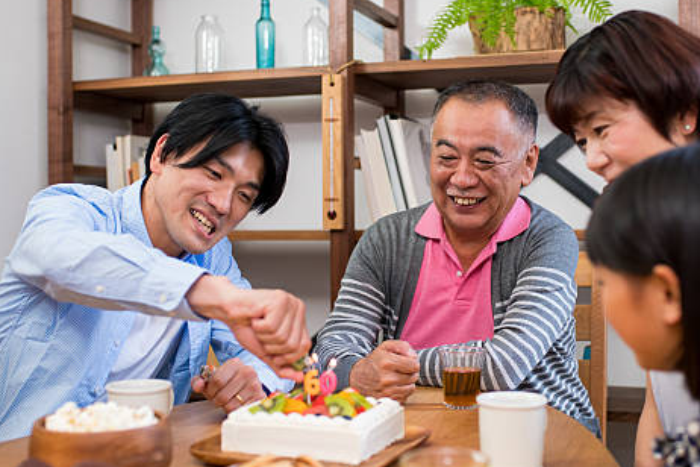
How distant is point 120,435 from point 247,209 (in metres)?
1.04

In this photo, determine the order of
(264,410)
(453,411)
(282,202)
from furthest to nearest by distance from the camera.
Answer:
(282,202) → (453,411) → (264,410)

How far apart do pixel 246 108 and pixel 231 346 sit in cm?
57

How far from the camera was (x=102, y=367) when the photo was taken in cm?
170

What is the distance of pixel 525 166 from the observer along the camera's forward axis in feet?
7.09

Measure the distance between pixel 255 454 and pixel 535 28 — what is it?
1.95 m

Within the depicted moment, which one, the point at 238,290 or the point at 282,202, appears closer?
the point at 238,290

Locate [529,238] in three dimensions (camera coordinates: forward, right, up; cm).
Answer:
(208, 45, -1)

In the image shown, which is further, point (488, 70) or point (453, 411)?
point (488, 70)

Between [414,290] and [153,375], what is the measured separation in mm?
697

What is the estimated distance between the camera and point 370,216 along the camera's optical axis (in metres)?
3.16

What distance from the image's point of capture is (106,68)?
349 centimetres

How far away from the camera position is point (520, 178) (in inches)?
84.2

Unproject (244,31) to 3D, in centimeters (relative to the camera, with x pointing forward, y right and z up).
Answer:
(340, -43, 82)

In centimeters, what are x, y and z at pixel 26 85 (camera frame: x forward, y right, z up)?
(313, -120, 55)

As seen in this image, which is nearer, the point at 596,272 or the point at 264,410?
the point at 596,272

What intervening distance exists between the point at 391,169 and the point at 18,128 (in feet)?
4.57

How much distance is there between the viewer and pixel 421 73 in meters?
2.89

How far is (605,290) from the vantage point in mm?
972

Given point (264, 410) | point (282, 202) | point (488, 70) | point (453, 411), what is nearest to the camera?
point (264, 410)

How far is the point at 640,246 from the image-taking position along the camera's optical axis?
90 centimetres

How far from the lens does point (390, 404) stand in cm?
127

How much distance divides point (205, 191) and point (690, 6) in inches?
65.9
